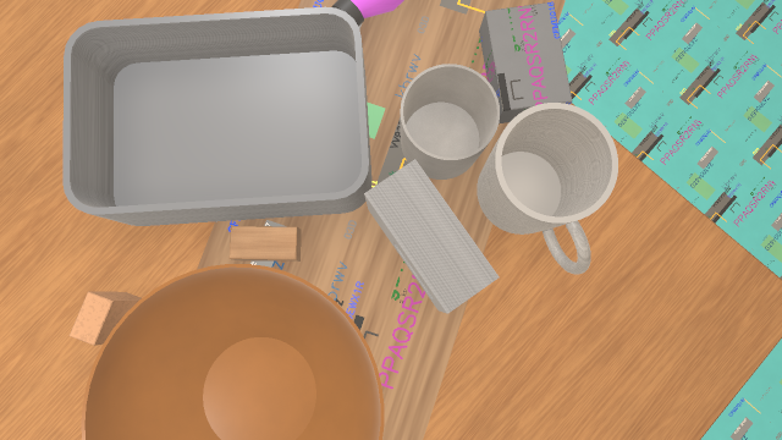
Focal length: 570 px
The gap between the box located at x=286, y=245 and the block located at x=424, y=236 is 0.066 m.
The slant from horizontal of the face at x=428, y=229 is 0 degrees.
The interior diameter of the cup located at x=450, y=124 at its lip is 0.077 m.
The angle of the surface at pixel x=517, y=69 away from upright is 90 degrees.
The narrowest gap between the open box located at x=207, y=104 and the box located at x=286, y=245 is 0.009 m.
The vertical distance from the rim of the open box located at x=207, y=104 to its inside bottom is 0.075 m.
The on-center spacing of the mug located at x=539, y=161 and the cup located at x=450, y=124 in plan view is 0.091 m.
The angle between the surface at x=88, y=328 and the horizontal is 0 degrees.
